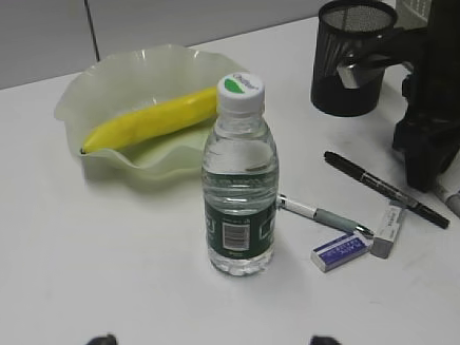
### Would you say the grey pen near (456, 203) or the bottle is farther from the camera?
The grey pen, I'd say.

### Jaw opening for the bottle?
Just about 5.5 cm.

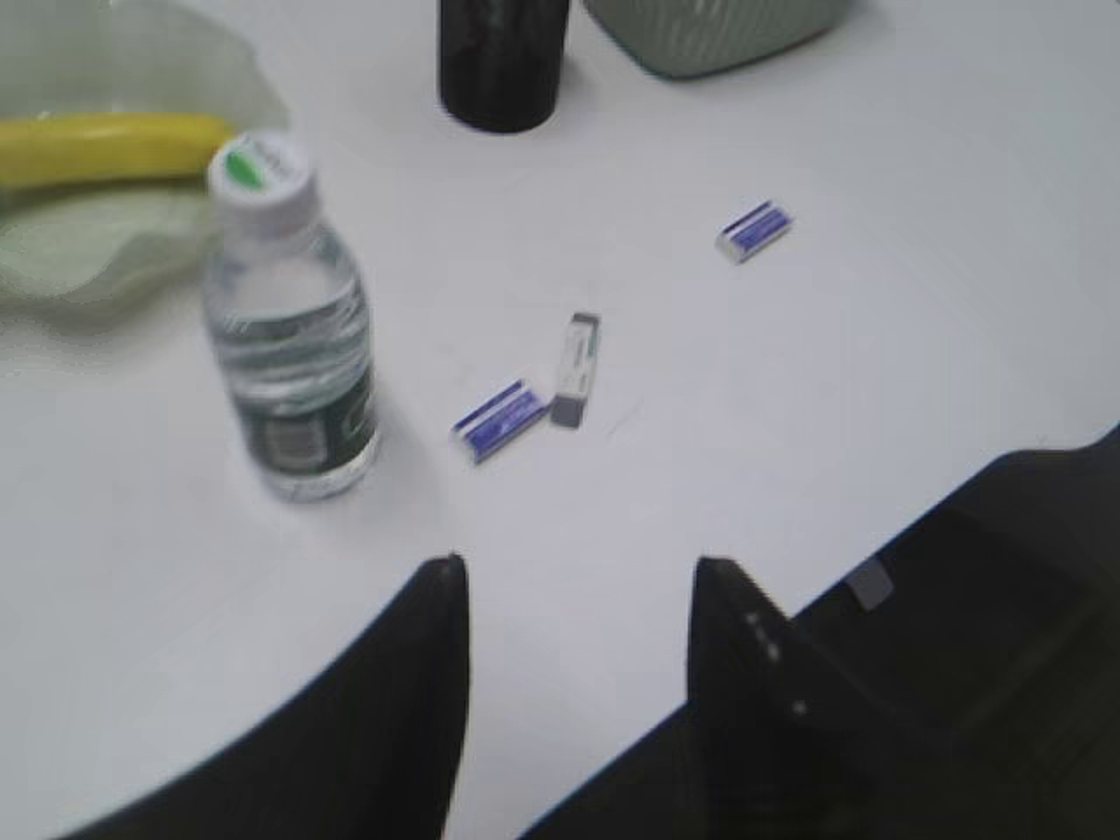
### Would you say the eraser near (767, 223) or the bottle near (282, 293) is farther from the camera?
The eraser, I'd say.

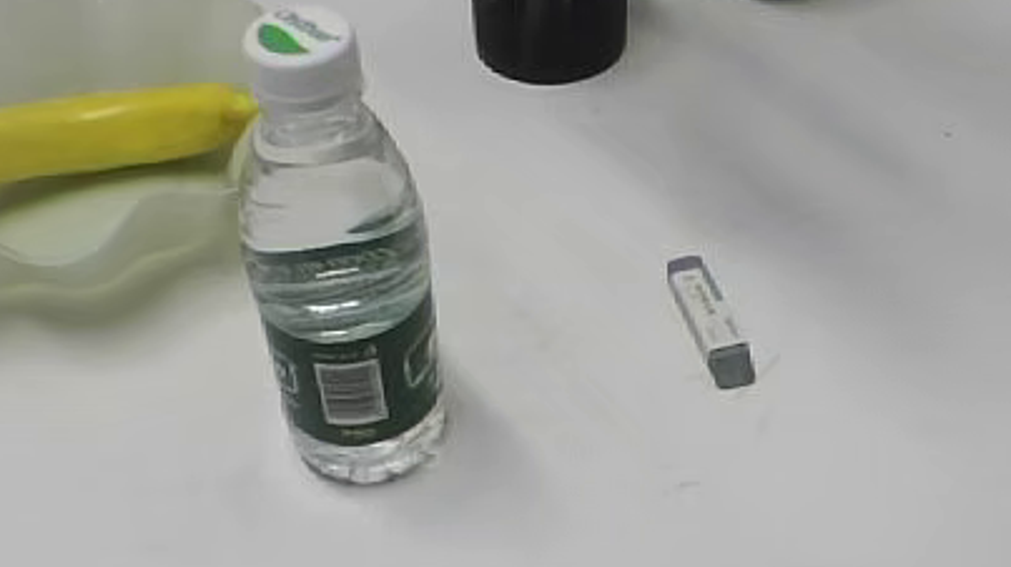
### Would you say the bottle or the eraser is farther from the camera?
The eraser, I'd say.

